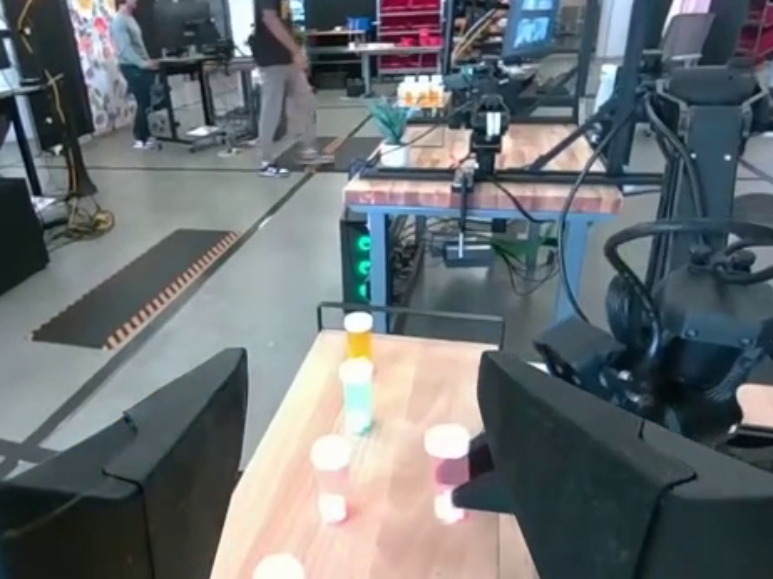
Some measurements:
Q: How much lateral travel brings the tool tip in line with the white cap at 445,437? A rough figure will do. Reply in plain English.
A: Seen from the wrist camera, the white cap at 445,437 is offset from the fingertips by 0.06 metres to the right.
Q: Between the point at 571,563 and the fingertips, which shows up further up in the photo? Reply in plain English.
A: The fingertips are further up in the photo.
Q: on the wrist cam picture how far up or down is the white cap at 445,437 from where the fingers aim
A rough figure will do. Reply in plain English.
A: Measured in the wrist cam image, the white cap at 445,437's vertical distance from the end effector's aim line is 0.15 metres down.
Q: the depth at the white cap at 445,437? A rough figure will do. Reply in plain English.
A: Seen from the camera, the white cap at 445,437 lies at a depth of 0.34 metres.
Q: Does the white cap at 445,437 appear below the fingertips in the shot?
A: Yes.
